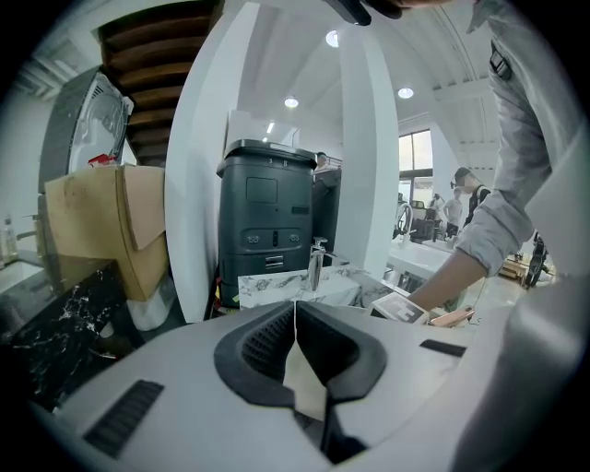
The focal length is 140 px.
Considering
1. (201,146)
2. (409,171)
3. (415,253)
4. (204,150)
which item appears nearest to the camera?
(201,146)

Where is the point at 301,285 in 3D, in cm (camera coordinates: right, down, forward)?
(2.2, 17.7, 45.3)

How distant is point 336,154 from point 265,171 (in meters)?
5.66

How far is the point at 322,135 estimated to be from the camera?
185.02 inches

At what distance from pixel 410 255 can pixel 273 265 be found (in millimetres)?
964

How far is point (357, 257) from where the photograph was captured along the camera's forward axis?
0.68 m

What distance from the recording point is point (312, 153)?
2.363 ft

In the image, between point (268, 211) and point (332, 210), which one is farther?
point (332, 210)

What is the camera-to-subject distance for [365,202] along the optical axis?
622 mm

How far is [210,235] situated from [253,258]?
1.777 feet

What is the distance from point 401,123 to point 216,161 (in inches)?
234.50

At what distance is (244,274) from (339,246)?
22.52 inches

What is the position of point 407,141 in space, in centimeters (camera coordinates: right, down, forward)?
(432.6, -354.5, 389.4)

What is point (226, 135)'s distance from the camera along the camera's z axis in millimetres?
1445

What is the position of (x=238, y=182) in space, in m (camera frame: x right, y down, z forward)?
(-0.282, -0.254, 0.635)

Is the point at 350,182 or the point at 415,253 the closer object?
the point at 350,182

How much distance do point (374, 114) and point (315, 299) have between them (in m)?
0.84

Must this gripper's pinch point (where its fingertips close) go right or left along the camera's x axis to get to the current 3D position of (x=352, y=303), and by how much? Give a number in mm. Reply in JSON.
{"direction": "right", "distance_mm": 210}

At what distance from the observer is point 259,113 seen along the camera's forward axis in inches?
151.39

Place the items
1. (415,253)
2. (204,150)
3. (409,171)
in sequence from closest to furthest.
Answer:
(204,150) → (415,253) → (409,171)

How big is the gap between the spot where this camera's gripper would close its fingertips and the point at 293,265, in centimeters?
74.6

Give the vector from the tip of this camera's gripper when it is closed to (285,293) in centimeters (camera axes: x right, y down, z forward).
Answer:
(-3.9, 13.2, 29.5)

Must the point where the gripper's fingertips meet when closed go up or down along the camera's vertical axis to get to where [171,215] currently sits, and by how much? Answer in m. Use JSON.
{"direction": "up", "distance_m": 0.129}

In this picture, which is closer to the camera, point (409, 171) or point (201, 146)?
point (201, 146)

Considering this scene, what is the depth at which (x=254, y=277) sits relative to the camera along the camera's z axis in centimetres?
41.1

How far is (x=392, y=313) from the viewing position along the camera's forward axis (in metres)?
0.14

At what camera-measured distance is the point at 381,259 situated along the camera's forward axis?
682 mm
